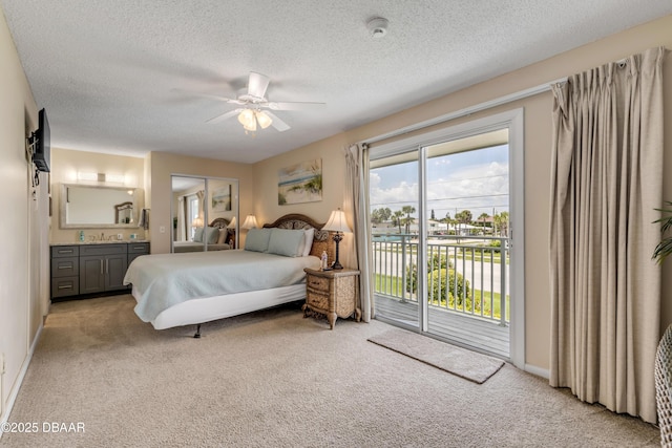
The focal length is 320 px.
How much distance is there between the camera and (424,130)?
11.1ft

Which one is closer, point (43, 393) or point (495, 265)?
point (43, 393)

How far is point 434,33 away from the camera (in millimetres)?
2121

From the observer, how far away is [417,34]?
6.99ft

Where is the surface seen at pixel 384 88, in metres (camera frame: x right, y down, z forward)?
(0.46, -1.28, 3.01)

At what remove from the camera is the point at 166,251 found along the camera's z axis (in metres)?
5.61

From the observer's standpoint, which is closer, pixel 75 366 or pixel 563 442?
pixel 563 442

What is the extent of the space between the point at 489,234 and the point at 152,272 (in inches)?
148

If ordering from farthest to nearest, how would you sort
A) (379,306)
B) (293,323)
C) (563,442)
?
(379,306)
(293,323)
(563,442)

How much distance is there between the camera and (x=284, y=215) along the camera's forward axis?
5555 millimetres

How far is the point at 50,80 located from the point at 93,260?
10.8 ft

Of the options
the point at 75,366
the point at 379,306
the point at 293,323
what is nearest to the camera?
the point at 75,366

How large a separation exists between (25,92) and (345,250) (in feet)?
11.5

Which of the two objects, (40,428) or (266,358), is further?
(266,358)

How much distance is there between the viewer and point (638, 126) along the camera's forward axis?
194 cm

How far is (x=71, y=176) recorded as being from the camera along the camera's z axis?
17.5 ft

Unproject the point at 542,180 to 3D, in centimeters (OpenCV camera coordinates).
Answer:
(162, -34, 249)

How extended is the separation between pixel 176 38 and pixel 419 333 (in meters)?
3.42

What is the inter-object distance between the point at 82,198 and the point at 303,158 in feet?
12.7

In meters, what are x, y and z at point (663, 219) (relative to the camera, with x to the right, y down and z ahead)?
(1.80, -0.02, 1.75)

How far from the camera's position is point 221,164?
6.22 meters

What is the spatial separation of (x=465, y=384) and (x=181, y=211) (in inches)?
210

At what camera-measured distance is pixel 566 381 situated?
2.29 metres
